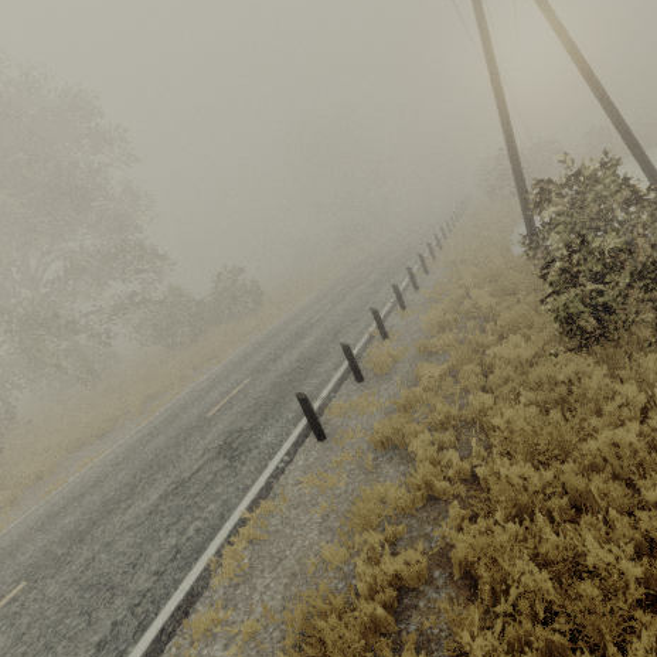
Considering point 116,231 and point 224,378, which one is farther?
point 116,231

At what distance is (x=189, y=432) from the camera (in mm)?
11747

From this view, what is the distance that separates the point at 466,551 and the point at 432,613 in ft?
2.17

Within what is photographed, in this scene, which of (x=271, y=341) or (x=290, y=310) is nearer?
(x=271, y=341)

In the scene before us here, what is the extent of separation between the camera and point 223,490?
813cm

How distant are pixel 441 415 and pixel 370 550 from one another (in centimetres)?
266

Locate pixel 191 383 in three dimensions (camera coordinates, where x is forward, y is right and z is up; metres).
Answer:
(18.66, -5.39, -2.18)

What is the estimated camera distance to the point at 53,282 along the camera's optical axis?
23452 millimetres

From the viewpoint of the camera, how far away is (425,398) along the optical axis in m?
8.37

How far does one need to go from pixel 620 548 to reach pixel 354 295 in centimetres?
1729

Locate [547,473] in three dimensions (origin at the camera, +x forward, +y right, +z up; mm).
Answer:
(4908, 2460, -1624)

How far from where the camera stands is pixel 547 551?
404cm

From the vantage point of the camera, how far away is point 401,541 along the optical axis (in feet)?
17.6

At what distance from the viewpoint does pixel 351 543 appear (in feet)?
18.5

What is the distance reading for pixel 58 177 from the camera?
21.5m

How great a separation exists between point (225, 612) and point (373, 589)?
6.73ft

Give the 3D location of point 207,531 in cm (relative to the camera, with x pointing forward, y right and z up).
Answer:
(712, -182, -311)

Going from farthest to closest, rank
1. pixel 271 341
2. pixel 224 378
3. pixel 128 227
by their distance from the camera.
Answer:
pixel 128 227
pixel 271 341
pixel 224 378

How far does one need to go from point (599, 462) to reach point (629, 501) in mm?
554

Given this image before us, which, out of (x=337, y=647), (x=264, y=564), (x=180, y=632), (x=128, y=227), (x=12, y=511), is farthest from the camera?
(x=128, y=227)

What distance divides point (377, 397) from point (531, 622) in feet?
19.3

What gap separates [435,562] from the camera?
4.88m
